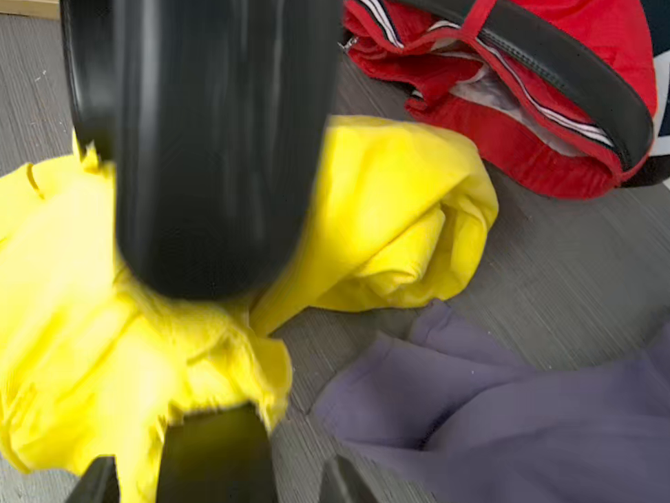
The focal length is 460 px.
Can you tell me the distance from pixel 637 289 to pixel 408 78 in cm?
26.3

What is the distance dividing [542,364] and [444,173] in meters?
0.182

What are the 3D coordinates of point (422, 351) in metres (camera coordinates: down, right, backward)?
(0.066, 0.058, -0.367)

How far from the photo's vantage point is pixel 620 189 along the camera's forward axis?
523mm

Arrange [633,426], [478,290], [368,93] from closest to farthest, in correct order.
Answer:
[633,426] → [478,290] → [368,93]

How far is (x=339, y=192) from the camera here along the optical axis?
334 mm

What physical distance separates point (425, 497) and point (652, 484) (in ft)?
0.459

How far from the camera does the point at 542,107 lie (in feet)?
1.285

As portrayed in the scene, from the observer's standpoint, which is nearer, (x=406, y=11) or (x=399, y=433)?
(x=399, y=433)

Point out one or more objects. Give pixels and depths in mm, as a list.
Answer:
- belt [558, 72]: 373 mm

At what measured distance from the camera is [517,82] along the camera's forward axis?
1.264 feet

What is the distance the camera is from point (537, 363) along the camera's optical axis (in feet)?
1.414

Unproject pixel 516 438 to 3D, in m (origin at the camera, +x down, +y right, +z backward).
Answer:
(0.114, 0.114, -0.356)

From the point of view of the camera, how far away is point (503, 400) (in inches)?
14.34

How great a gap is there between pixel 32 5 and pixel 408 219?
1.555 ft

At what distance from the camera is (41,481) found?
306 millimetres

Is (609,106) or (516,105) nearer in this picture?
(609,106)

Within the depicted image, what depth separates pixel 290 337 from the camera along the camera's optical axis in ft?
1.285
